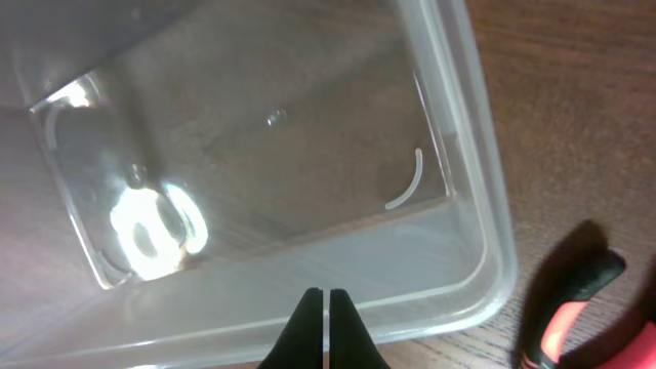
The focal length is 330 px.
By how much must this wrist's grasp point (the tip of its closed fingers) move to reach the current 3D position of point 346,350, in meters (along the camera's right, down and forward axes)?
(0.004, -0.004, -0.034)

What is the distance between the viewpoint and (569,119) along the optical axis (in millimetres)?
162

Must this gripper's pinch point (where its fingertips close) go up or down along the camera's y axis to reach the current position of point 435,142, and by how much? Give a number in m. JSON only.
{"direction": "up", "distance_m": 0.057}

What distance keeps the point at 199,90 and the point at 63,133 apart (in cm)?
13.7

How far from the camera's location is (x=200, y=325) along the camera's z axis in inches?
9.96

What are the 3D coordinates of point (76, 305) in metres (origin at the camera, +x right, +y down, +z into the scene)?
(-0.226, 0.111, 0.298)

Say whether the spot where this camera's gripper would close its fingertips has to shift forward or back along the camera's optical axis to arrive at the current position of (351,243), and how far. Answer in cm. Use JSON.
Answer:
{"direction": "forward", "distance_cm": 11.2}

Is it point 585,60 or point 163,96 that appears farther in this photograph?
point 163,96

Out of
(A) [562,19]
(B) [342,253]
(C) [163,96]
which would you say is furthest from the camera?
(C) [163,96]

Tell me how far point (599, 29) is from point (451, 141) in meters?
0.08

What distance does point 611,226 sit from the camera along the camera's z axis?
0.538 ft

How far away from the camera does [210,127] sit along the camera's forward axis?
0.22 meters

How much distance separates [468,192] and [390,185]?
43 mm

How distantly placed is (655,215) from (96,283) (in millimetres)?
384

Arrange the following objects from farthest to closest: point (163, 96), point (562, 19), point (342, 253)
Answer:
point (163, 96) > point (342, 253) > point (562, 19)

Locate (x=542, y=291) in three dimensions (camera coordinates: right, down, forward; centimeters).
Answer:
(11.8, 5.9, 17.9)

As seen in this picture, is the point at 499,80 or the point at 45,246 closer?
the point at 499,80

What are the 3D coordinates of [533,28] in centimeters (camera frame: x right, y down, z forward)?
(10.1, -7.5, 16.0)

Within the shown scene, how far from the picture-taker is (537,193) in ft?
0.56

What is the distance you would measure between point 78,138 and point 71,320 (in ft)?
0.56

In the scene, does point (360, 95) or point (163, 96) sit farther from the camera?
point (163, 96)

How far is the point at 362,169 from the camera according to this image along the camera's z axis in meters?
0.20

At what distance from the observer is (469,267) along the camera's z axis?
0.614ft

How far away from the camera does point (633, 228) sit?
161 mm

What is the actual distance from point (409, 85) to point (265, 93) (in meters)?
0.09

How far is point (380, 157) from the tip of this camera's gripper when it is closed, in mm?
114

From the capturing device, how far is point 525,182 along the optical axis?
0.17 meters
